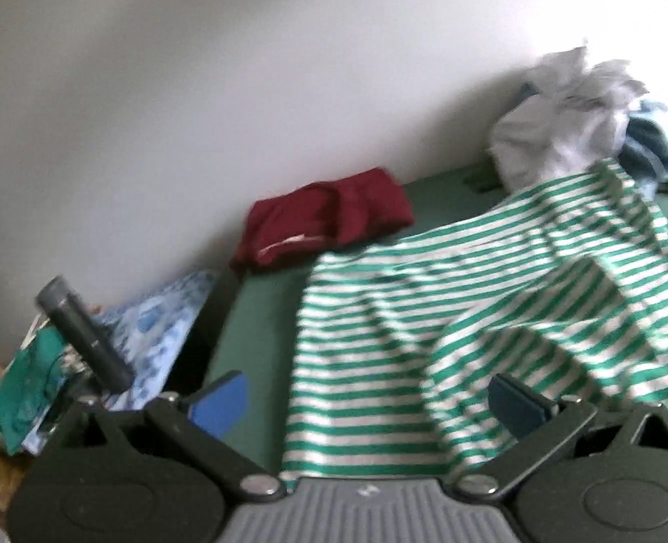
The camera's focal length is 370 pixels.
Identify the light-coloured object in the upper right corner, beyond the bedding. A tied white plastic bag
Is the crumpled white garment at pixel (560,116) less than 31 cm away from where the picture was taken? no
What's the as-the-crow-flies distance from the blue patterned cloth at pixel (160,317) to the wall at pixel (209,77)? 45.2 cm
What's the 3D distance the dark red sweater at pixel (325,217) to the grey tube at pixel (86,333)? 41.3 cm
what is distance of the dark red sweater at pixel (325,217) to the camera 57.6 cm
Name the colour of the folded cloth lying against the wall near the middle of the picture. Dark red
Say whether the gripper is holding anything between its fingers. No, the gripper's fingers are empty.
